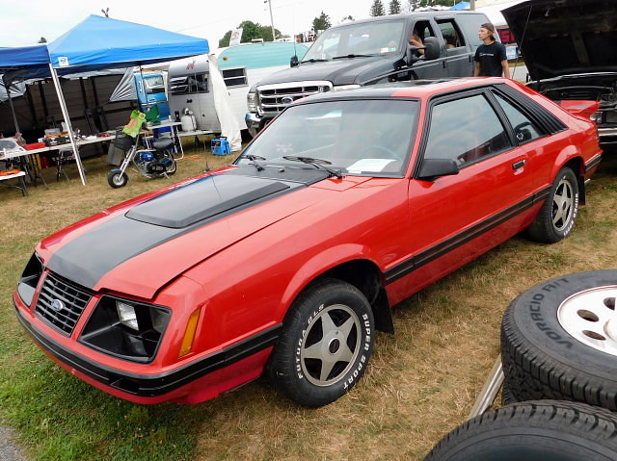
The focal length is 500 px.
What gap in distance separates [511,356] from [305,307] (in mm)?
928

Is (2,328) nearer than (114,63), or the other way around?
(2,328)

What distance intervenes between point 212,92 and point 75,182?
12.6ft

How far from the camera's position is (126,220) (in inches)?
112

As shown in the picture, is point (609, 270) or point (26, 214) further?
point (26, 214)

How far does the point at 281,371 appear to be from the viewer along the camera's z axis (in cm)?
238

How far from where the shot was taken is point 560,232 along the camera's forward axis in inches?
170

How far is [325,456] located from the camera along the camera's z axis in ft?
7.67

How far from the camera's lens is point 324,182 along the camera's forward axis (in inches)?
116

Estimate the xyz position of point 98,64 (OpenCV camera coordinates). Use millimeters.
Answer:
(-4281, -3385, 10227)

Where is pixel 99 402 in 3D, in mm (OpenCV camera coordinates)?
(-1196, 989, 2871)

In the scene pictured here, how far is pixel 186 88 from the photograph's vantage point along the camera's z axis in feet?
42.8

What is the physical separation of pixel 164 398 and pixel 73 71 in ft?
37.1

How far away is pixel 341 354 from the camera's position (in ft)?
8.69

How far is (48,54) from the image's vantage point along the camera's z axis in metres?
9.20

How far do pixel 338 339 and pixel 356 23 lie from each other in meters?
6.60

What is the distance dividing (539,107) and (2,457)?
4.32 m

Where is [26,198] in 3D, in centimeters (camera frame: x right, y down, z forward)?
(-523, -59, 930)

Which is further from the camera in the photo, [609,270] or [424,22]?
[424,22]

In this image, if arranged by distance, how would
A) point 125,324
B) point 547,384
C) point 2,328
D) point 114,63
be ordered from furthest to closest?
point 114,63 > point 2,328 > point 125,324 > point 547,384

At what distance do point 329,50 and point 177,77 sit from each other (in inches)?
260

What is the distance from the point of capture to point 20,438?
2672 mm

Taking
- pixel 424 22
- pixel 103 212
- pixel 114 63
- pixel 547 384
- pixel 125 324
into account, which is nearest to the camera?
pixel 547 384
